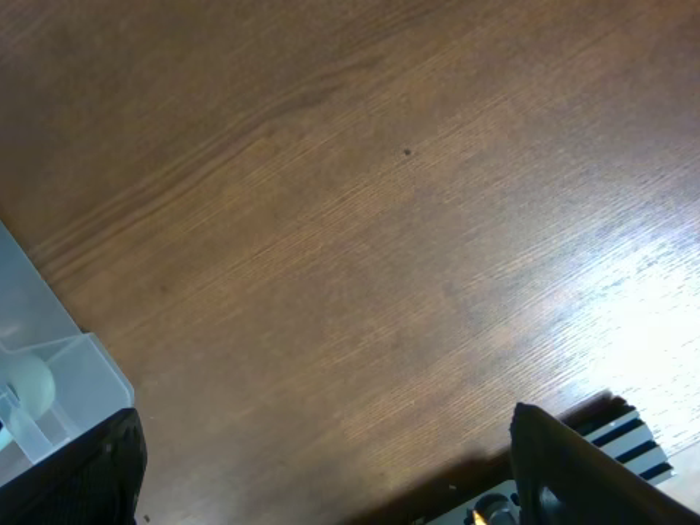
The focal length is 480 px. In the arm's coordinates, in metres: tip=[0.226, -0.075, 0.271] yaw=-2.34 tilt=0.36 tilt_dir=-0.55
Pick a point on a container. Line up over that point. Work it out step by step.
Container: pixel (31, 336)
Going straight down, the gripper lands at: (348, 277)
Error right in the picture ~ -0.269 m
Error up in the picture ~ -0.054 m
Picture right, in the arm's axes = (cos(yaw), sin(yaw)) = (cos(-2.34), sin(-2.34)) = (-0.696, -0.718)
Picture up, in the arm's axes = (-sin(yaw), cos(yaw)) = (0.718, -0.696)
Move = error right * picture right + error up * picture up = -0.269 * (-0.696, -0.718) + (-0.054) * (0.718, -0.696) = (0.148, 0.231) m
Target = tip + move = (0.226, -0.075) + (0.148, 0.231) = (0.374, 0.156) m
Distance to move = sqrt(0.148**2 + 0.231**2) = 0.274 m
Lined up already (within 0.02 m)? 0.274 >= 0.02, so no
